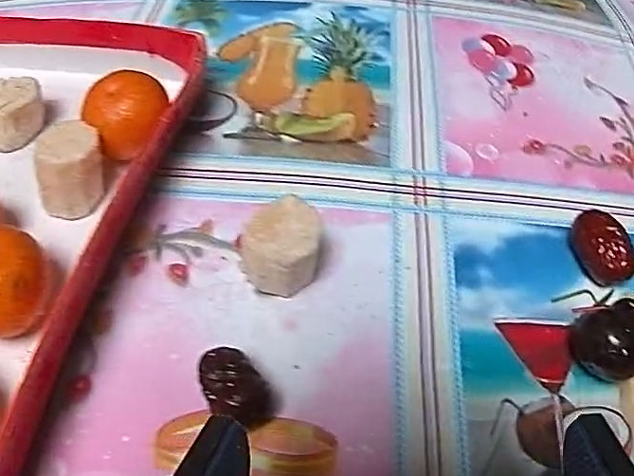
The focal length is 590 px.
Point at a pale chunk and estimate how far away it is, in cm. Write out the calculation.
Position in the image: (283, 235)
Opposite edges: (272, 294), (288, 195)
Span in pixels = sqrt((288 - 272)^2 + (294 - 195)^2) = 100 px
Physical span: about 3.2 cm
Depth = focal length * physical span / span in pixels = 590 * 3.2 / 100 = 18.9 cm
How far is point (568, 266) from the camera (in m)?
0.22
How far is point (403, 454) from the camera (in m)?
0.17
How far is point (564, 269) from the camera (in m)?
0.22
